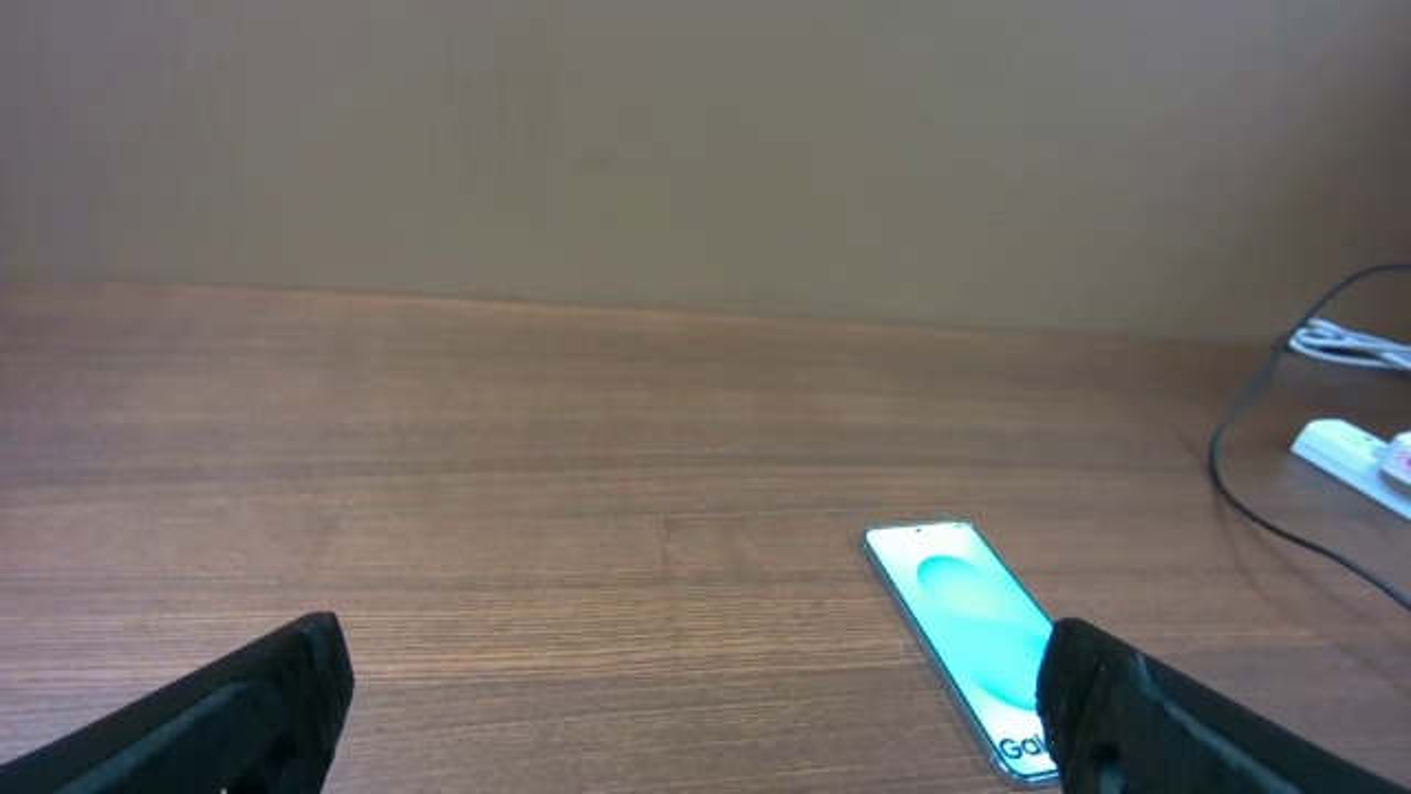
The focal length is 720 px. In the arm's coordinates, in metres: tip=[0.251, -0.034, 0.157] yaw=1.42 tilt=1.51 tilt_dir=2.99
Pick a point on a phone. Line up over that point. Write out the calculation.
Phone: at (982, 627)
Where the gripper would land: below the picture
Error right in the picture ≈ 0.153 m
Error up in the picture ≈ 0.175 m
Picture right, in the arm's axes = (cos(yaw), sin(yaw)) = (cos(1.42), sin(1.42)) = (0.150, 0.989)
Picture up, in the arm's axes = (-sin(yaw), cos(yaw)) = (-0.989, 0.150)
Move = error right * picture right + error up * picture up = 0.153 * (0.150, 0.989) + 0.175 * (-0.989, 0.150) = (-0.150, 0.178) m
Goal = tip + move = (0.251, -0.034) + (-0.150, 0.178) = (0.101, 0.144) m
Length of the move = sqrt((-0.150)^2 + 0.178^2) = 0.233 m
Lined up already (within 0.02 m)? 0.233 >= 0.02, so no
